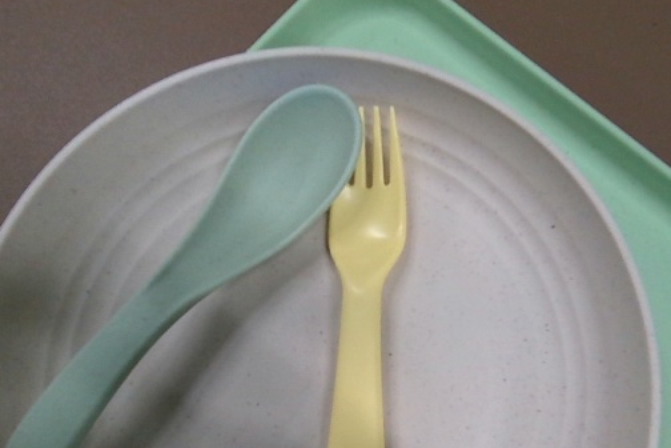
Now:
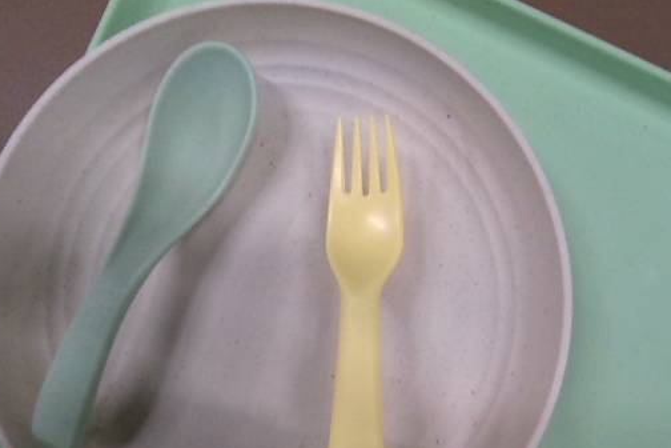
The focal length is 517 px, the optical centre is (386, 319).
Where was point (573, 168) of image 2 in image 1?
out of view
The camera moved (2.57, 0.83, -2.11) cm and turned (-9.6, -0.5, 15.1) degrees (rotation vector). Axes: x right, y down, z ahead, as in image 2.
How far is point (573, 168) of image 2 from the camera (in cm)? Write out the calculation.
Same point in image 1: out of view, so can't triangulate
Estimated depth ≈ 19.0 cm
